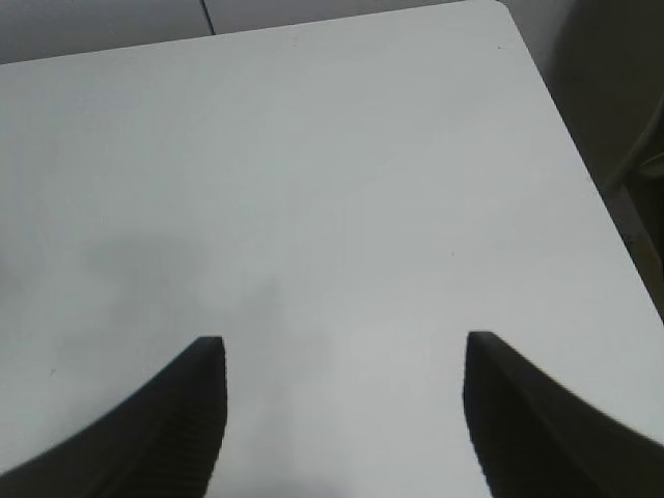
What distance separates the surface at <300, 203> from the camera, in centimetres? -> It's about 48.2 centimetres away.
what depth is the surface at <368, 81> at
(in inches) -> Depth: 22.9 inches.
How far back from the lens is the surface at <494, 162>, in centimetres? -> 50.2 centimetres, roughly.
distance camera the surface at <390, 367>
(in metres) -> The surface at <390, 367> sits about 0.386 metres away.
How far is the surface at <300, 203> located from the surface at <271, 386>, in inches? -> About 6.8 inches, straight-line.
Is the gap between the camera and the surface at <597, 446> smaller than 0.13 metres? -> Yes.
